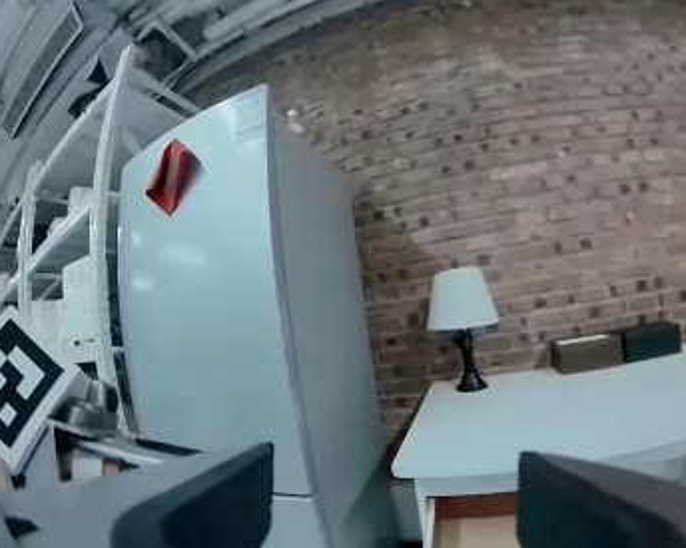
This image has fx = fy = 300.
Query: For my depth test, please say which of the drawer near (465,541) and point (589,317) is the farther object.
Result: point (589,317)
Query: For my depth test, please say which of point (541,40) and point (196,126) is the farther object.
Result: point (541,40)
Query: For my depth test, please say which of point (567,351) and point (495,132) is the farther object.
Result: point (495,132)
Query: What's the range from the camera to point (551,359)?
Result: 0.815 m
